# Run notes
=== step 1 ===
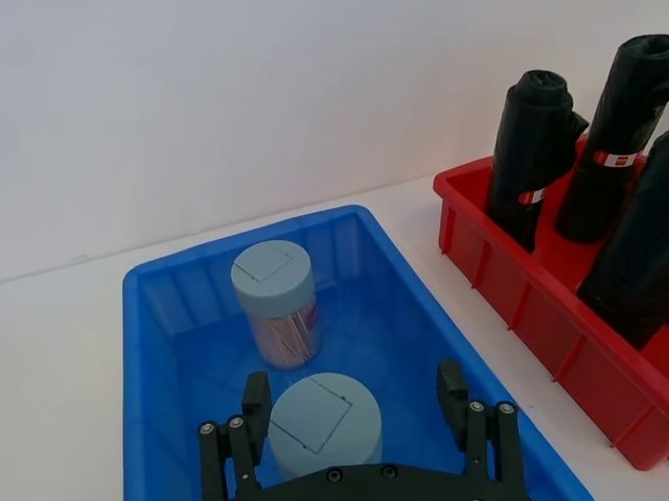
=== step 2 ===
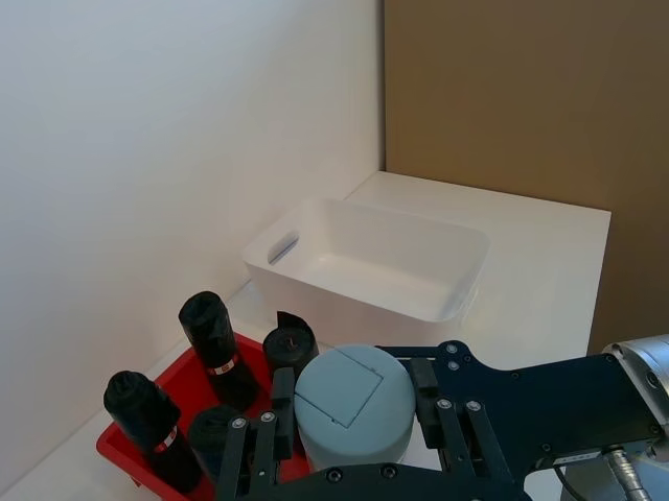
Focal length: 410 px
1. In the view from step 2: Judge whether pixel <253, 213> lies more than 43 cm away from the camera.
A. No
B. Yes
B
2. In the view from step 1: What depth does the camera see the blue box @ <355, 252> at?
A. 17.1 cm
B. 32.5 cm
B
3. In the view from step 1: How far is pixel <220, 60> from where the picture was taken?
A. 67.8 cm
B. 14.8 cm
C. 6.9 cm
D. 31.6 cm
D
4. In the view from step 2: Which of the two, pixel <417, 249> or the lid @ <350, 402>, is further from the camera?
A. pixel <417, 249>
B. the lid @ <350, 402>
A
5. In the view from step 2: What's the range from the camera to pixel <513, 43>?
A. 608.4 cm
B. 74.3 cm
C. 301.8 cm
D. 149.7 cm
B
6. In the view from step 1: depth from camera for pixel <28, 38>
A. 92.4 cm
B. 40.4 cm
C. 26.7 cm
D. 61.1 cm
C
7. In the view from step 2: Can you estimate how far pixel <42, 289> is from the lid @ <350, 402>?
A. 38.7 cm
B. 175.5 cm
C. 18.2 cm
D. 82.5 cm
A
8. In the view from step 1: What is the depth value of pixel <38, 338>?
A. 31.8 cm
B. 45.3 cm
A
